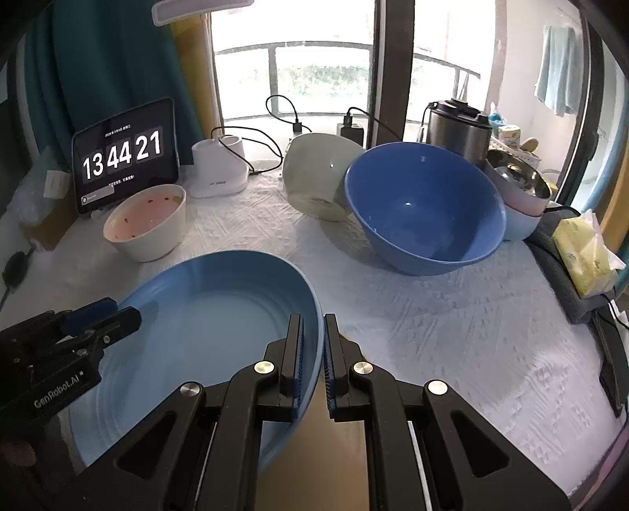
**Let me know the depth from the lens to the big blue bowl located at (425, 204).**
26.7 cm

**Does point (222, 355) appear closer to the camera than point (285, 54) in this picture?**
Yes

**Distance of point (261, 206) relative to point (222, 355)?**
23.5 cm

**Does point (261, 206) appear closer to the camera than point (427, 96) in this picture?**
Yes

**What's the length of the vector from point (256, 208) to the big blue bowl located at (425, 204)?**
22.6 cm

